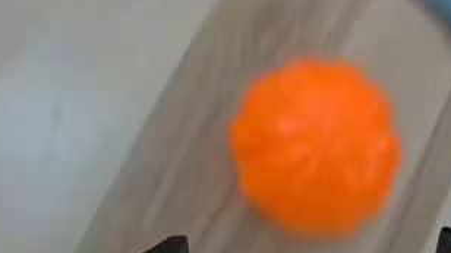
Input: For a 3 cm opening, is the orange toy fruit narrow enough? True or false?
Output: False.
Input: Work out how far the orange toy fruit is from the camera's viewpoint. Tell me briefly.
Output: The distance from the camera to the orange toy fruit is 12.9 cm.
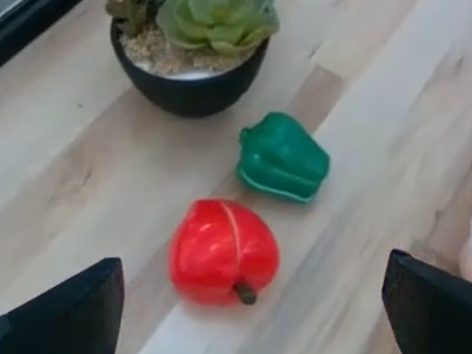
Input: For a 10 cm opening, is the red toy fruit narrow enough? True or false?
Output: True.
Input: Work out how far the dark green toy pepper is from the camera's viewpoint. Tell me briefly.
Output: The distance from the camera to the dark green toy pepper is 26.4 cm.
